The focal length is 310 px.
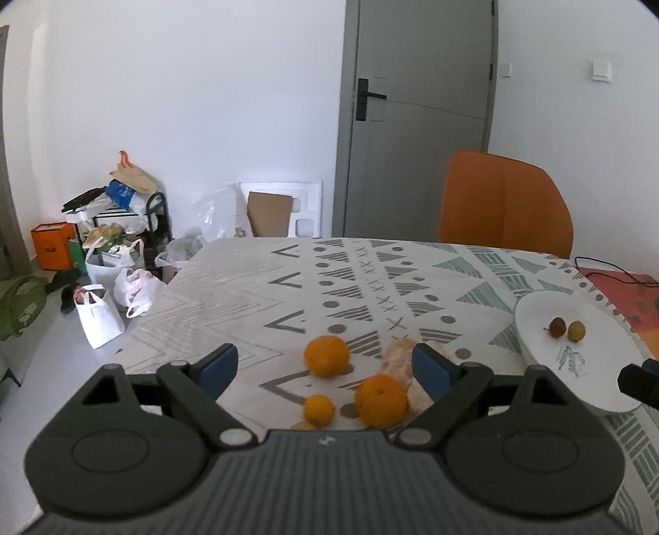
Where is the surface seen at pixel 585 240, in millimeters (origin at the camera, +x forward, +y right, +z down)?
(848, 972, -132)

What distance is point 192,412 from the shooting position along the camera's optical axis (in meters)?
0.066

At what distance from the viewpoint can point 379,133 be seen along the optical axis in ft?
4.849

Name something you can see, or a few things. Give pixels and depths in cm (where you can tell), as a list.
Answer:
- small orange (319, 410): 20.8 cm
- pale peeled fruit (401, 356): 26.6 cm
- white plate (594, 382)
- patterned desk (230, 305): 33.6 cm
- red fruit (556, 326): 29.2 cm
- yellow fruit (576, 331): 28.1 cm

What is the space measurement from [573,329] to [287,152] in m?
1.520

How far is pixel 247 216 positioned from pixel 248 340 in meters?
1.437

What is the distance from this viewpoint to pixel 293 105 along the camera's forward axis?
1.393m

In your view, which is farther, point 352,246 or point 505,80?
point 505,80

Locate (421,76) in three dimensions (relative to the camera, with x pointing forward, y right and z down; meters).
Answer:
(1.318, 0.492, -1.049)

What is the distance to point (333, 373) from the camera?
0.249 m

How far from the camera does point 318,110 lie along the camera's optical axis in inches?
55.72

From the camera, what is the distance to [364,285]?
0.383 meters

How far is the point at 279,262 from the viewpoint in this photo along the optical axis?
42.9 cm

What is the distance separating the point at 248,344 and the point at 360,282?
6.65 inches

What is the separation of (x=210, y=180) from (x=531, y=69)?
1800mm

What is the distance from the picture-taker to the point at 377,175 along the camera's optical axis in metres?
1.593

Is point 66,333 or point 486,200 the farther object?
point 66,333

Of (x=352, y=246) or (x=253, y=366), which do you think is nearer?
(x=253, y=366)
